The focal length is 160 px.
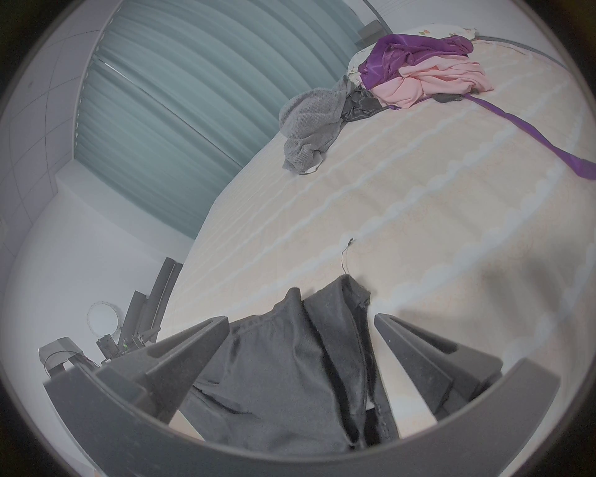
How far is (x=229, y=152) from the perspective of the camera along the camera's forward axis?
4.620 ft

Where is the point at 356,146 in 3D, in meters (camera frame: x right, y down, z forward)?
(0.104, -0.163, 0.252)

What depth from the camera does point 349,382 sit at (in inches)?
3.66

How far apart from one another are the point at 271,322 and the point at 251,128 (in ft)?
5.187

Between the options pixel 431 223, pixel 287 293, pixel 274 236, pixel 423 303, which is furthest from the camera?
pixel 274 236

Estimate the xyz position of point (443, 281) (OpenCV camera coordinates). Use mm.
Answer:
(105, 31, 89)

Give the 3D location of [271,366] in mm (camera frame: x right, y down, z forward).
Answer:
(-28, 138, 145)

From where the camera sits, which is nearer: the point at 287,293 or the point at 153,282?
the point at 287,293

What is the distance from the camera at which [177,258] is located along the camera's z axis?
2.089 meters

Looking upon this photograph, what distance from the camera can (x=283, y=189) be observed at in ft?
1.178

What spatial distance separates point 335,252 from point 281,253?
9.5 cm

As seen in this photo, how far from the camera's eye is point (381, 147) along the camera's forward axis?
0.206 meters

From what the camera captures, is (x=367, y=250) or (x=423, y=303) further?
(x=367, y=250)

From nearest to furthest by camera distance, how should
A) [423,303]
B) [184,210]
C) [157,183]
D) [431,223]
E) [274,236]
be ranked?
[423,303] < [431,223] < [274,236] < [157,183] < [184,210]

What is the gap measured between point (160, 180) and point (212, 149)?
2.826ft

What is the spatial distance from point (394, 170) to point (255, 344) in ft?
0.899

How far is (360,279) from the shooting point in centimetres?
13.7

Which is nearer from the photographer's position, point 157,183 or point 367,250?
point 367,250

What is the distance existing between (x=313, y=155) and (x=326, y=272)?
0.798ft

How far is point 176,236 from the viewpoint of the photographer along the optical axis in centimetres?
218.1

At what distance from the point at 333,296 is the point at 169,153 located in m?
2.081

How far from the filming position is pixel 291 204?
29.8 centimetres

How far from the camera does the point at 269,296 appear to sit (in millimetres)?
210
